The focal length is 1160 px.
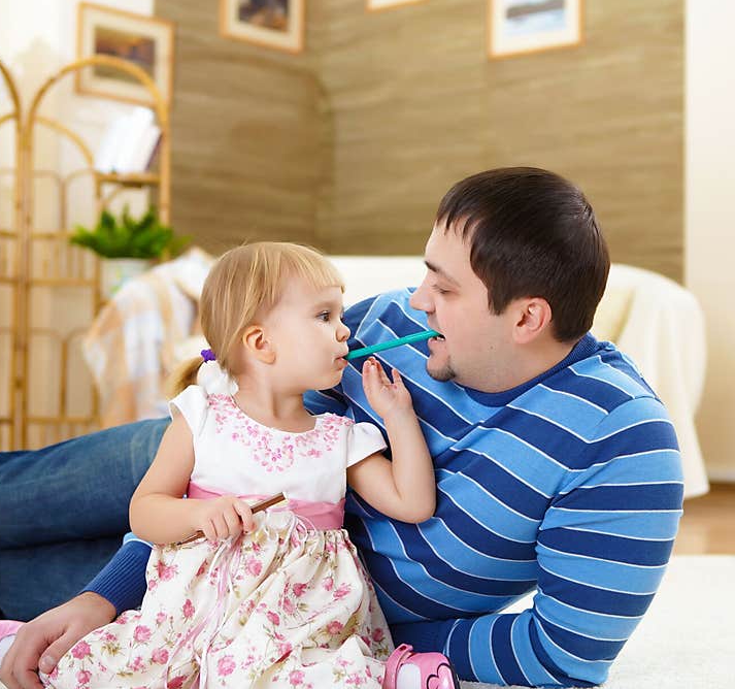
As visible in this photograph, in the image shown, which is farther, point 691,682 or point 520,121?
point 520,121

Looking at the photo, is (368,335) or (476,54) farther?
(476,54)

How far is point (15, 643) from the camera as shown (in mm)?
1339

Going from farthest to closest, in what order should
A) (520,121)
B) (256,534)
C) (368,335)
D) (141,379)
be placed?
(520,121) > (141,379) > (368,335) > (256,534)

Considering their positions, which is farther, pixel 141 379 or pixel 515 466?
pixel 141 379

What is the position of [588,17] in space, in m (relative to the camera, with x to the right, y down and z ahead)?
(1.00, -1.48, 5.30)

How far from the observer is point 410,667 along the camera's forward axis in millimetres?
1316

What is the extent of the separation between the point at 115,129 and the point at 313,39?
71.2 inches

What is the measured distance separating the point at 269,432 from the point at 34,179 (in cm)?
391

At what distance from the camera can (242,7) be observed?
19.1 ft

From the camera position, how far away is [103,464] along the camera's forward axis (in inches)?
66.5

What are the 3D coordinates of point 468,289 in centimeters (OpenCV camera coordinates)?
(12, -7, 140)

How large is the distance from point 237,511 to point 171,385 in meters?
0.32

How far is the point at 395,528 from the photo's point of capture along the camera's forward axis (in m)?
1.47

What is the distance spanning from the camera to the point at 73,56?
16.5 ft

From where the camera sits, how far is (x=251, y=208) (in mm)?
5866

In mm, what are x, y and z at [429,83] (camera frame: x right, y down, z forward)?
(308, -1305, 5835)

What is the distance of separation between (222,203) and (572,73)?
1774 millimetres

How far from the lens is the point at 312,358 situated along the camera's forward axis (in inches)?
55.0

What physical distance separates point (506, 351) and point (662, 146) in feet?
12.9

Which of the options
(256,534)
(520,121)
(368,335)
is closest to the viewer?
(256,534)

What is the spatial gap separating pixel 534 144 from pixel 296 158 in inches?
52.4

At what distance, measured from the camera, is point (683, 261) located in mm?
4995
